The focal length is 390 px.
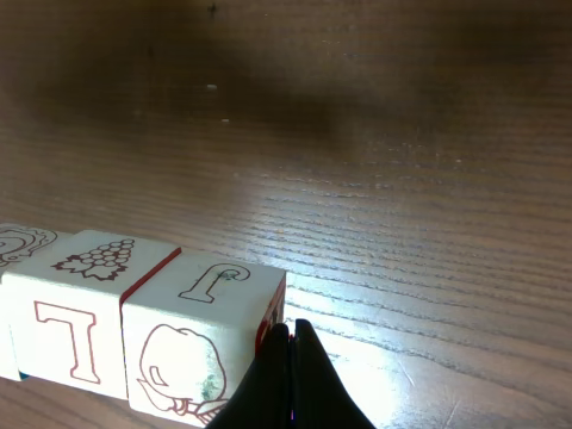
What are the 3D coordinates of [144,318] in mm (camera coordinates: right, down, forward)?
(-30, 22, 81)

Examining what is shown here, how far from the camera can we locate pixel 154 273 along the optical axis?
0.10 metres

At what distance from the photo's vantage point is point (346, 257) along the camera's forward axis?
0.18 m

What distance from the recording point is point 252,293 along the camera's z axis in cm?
8.9

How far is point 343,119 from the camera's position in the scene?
0.17 m

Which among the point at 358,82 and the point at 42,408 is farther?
the point at 42,408

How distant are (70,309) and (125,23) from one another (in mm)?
165

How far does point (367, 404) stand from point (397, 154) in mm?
123

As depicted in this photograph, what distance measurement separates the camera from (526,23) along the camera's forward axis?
0.488ft

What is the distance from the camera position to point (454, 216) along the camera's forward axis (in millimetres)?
167

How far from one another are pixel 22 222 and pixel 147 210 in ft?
0.30

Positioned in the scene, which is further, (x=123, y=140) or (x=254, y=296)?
(x=123, y=140)

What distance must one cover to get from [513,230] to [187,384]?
144 mm

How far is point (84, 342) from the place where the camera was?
86mm

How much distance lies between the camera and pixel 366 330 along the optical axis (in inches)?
7.34

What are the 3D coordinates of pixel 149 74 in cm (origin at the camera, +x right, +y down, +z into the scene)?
(-6.9, -7.1, 19.4)

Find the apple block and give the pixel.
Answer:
(190, 350)

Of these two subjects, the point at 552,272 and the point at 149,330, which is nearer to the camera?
the point at 149,330
